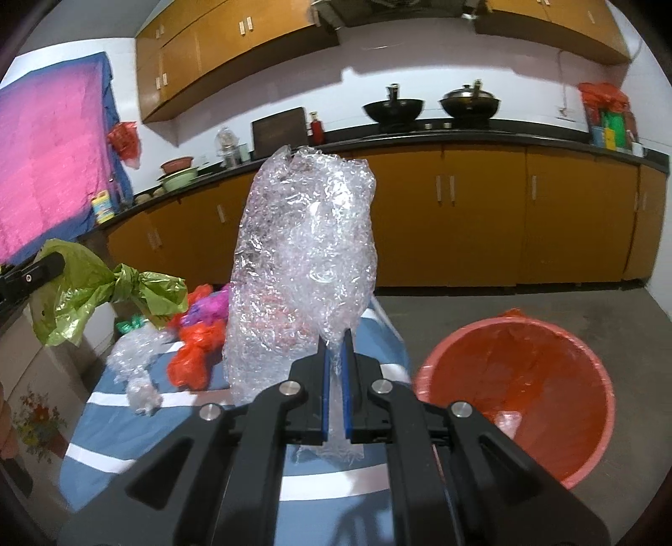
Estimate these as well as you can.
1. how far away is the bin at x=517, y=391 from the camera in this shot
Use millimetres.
331 millimetres.
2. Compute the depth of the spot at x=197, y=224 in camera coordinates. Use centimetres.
Somewhere near 144.8 centimetres.
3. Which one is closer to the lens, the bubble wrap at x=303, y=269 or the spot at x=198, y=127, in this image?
I'd say the bubble wrap at x=303, y=269.
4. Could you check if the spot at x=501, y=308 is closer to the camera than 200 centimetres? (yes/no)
Yes.
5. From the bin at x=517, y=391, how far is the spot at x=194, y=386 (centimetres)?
Around 51.5 centimetres.
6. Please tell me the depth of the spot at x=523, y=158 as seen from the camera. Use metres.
About 0.764 metres from the camera.
